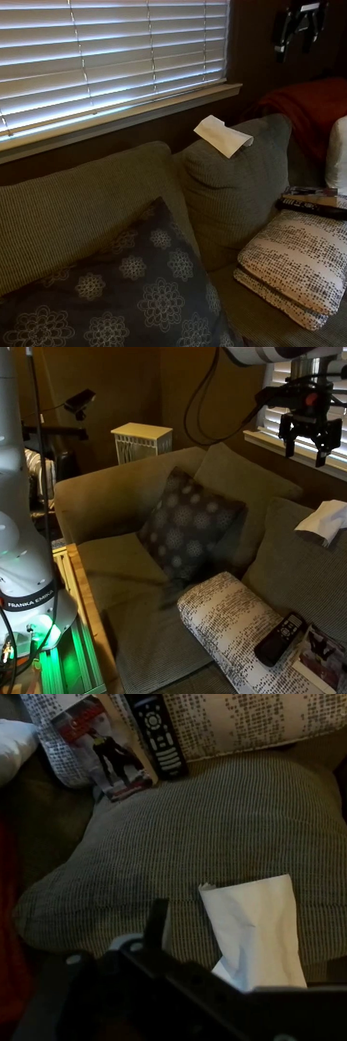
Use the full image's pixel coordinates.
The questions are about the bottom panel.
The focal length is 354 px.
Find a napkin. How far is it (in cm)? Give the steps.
Position in the image: (253, 925)
Edges: (216, 940), (296, 930)
Apparent size = sqrt((296 - 216)**2 + (940 - 930)**2) = 81 px
Real size ~ 10.8 cm
Depth = focal length * real size / apparent size = 354 * 10.8 / 81 = 47.2 cm
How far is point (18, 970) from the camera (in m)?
0.494
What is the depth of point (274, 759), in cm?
63.2
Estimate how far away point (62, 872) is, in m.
0.546
